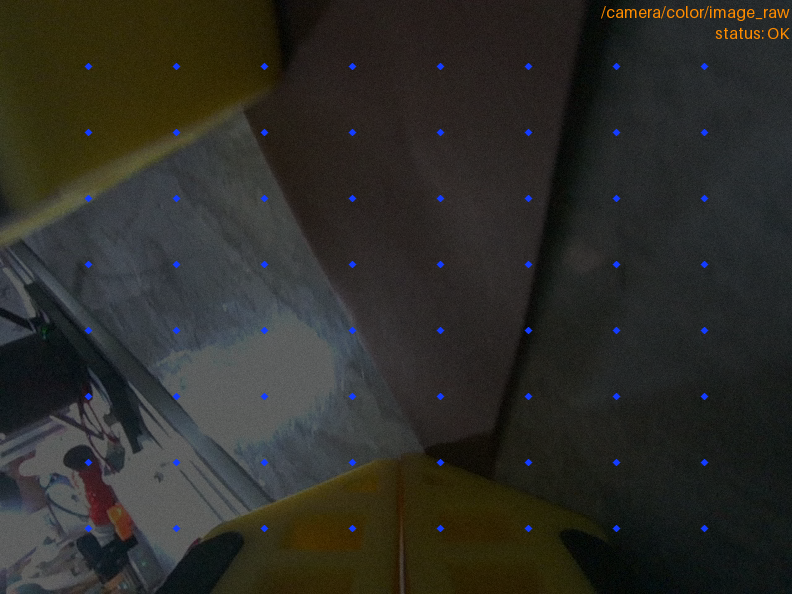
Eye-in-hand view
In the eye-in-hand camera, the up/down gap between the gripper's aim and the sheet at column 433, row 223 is five centimetres up.
